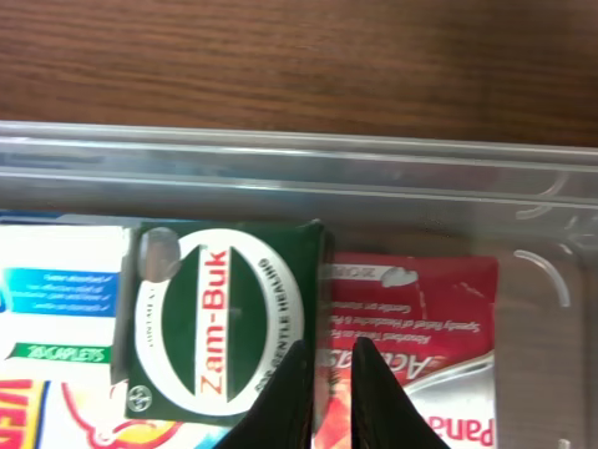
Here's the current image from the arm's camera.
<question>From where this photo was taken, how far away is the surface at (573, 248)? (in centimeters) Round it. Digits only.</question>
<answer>17</answer>
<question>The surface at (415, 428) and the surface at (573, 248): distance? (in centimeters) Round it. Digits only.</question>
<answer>15</answer>
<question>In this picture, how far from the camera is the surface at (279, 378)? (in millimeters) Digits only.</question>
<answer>73</answer>
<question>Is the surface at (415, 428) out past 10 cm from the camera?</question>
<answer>nope</answer>
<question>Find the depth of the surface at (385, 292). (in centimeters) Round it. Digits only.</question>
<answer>14</answer>
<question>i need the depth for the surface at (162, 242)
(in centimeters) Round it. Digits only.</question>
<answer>12</answer>
